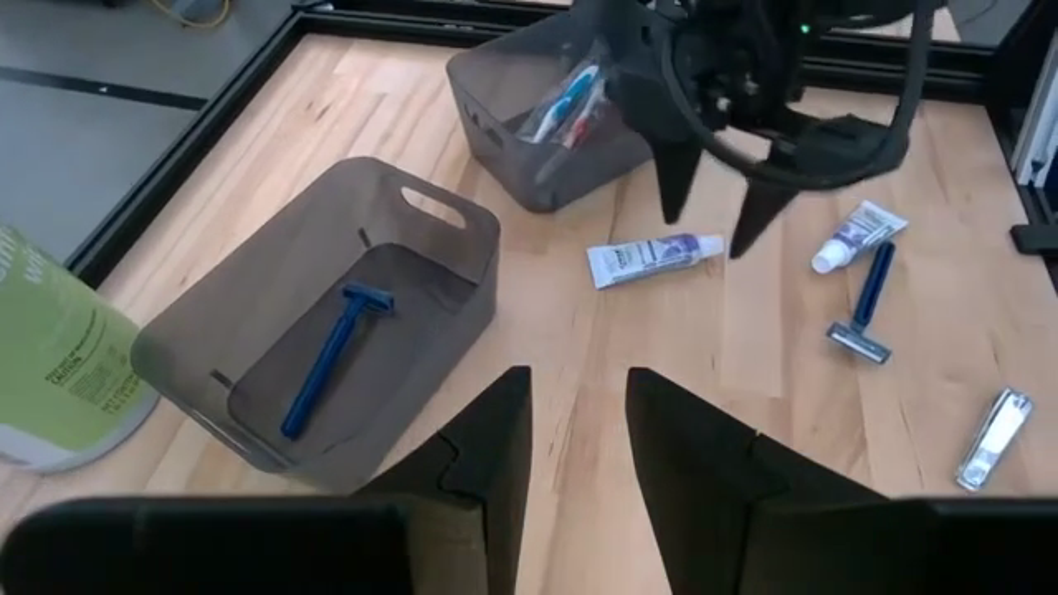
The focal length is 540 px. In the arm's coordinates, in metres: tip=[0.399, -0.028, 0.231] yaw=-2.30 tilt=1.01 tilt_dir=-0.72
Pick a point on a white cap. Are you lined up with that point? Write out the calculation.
White cap: at (832, 258)
Spot straight below the gripper: below the image
Offset right in the image ≈ 0.210 m
Offset up in the image ≈ 0.218 m
Image right, in the arm's axes = (cos(yaw), sin(yaw)) = (cos(-2.30), sin(-2.30)) = (-0.666, -0.746)
Image up, in the arm's axes = (-sin(yaw), cos(yaw)) = (0.746, -0.666)
Move = offset right * image right + offset up * image up = 0.210 * (-0.666, -0.746) + 0.218 * (0.746, -0.666) = (0.023, -0.302) m
Goal = tip + move = (0.399, -0.028) + (0.023, -0.302) = (0.422, -0.330) m
Length of the move = sqrt(0.023^2 + (-0.302)^2) = 0.303 m
Lined up (within 0.02 m)? 0.303 >= 0.02, so no
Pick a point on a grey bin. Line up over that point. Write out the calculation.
Grey bin: at (225, 352)
Spot straight below the gripper: below the image
Offset right in the image ≈ -0.215 m
Offset up in the image ≈ 0.137 m
Image right, in the arm's axes = (cos(yaw), sin(yaw)) = (cos(-2.30), sin(-2.30)) = (-0.666, -0.746)
Image up, in the arm's axes = (-sin(yaw), cos(yaw)) = (0.746, -0.666)
Move = offset right * image right + offset up * image up = -0.215 * (-0.666, -0.746) + 0.137 * (0.746, -0.666) = (0.245, 0.069) m
Goal = tip + move = (0.399, -0.028) + (0.245, 0.069) = (0.644, 0.041) m
Length of the move = sqrt(0.245^2 + 0.069^2) = 0.255 m
Lined up before moving (within 0.02 m)? 0.255 >= 0.02, so no
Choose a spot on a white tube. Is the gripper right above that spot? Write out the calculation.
White tube: at (622, 263)
Spot straight below the gripper: below the image
Offset right in the image ≈ 0.055 m
Offset up in the image ≈ 0.222 m
Image right, in the arm's axes = (cos(yaw), sin(yaw)) = (cos(-2.30), sin(-2.30)) = (-0.666, -0.746)
Image up, in the arm's axes = (-sin(yaw), cos(yaw)) = (0.746, -0.666)
Move = offset right * image right + offset up * image up = 0.055 * (-0.666, -0.746) + 0.222 * (0.746, -0.666) = (0.129, -0.189) m
Goal = tip + move = (0.399, -0.028) + (0.129, -0.189) = (0.528, -0.217) m
Length of the move = sqrt(0.129^2 + (-0.189)^2) = 0.229 m
Lined up (within 0.02 m)? 0.229 >= 0.02, so no
